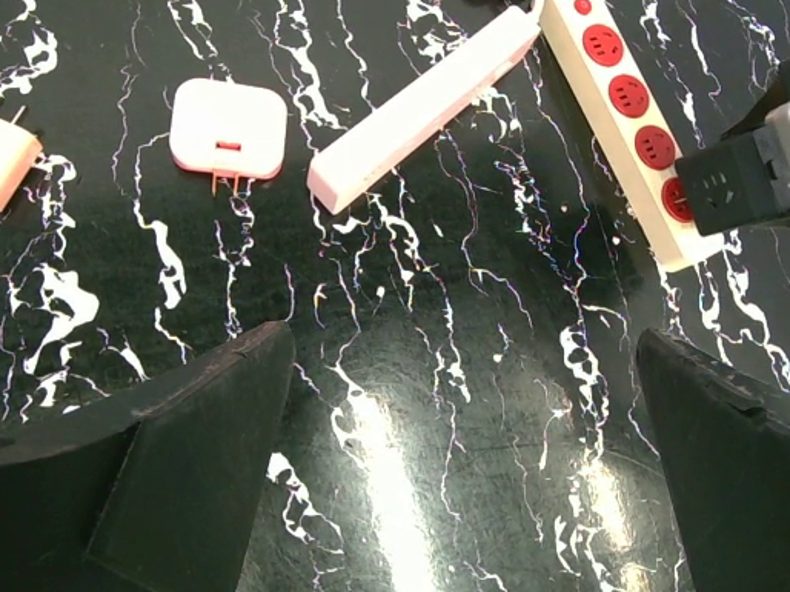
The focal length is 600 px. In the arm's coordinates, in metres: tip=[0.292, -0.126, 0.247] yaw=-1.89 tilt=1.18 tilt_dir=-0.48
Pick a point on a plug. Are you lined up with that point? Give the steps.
Plug: at (13, 148)
Where the gripper would land if lowered straight down: (331, 400)
Gap right in the picture ~ -0.178 m
Gap up in the picture ~ 0.122 m
Picture right, in the arm's axes = (cos(yaw), sin(yaw)) = (cos(-1.89), sin(-1.89)) = (-0.314, -0.949)
Picture up, in the arm's axes = (-sin(yaw), cos(yaw)) = (0.949, -0.314)
Move = gap right * picture right + gap up * picture up = -0.178 * (-0.314, -0.949) + 0.122 * (0.949, -0.314) = (0.172, 0.131) m
Target = tip + move = (0.292, -0.126) + (0.172, 0.131) = (0.464, 0.005) m
Length of the move = sqrt(0.172**2 + 0.131**2) = 0.216 m
Lined up (within 0.02 m)? 0.216 >= 0.02, so no
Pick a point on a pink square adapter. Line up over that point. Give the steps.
Pink square adapter: at (228, 125)
Where the gripper would land if lowered straight down: (331, 400)
Gap right in the picture ~ -0.077 m
Gap up in the picture ~ 0.159 m
Picture right, in the arm's axes = (cos(yaw), sin(yaw)) = (cos(-1.89), sin(-1.89)) = (-0.314, -0.949)
Picture up, in the arm's axes = (-sin(yaw), cos(yaw)) = (0.949, -0.314)
Move = gap right * picture right + gap up * picture up = -0.077 * (-0.314, -0.949) + 0.159 * (0.949, -0.314) = (0.175, 0.023) m
Target = tip + move = (0.292, -0.126) + (0.175, 0.023) = (0.467, -0.103) m
Length of the move = sqrt(0.175**2 + 0.023**2) = 0.177 m
Already lined up (within 0.02 m)? 0.177 >= 0.02, so no
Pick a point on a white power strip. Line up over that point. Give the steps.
White power strip: at (633, 136)
Where the gripper would land if lowered straight down: (331, 400)
Gap right in the picture ~ 0.207 m
Gap up in the picture ~ 0.201 m
Picture right, in the arm's axes = (cos(yaw), sin(yaw)) = (cos(-1.89), sin(-1.89)) = (-0.314, -0.949)
Picture up, in the arm's axes = (-sin(yaw), cos(yaw)) = (0.949, -0.314)
Move = gap right * picture right + gap up * picture up = 0.207 * (-0.314, -0.949) + 0.201 * (0.949, -0.314) = (0.126, -0.260) m
Target = tip + move = (0.292, -0.126) + (0.126, -0.260) = (0.418, -0.386) m
Length of the move = sqrt(0.126**2 + (-0.260)**2) = 0.289 m
Already lined up (within 0.02 m)? 0.289 >= 0.02, so no
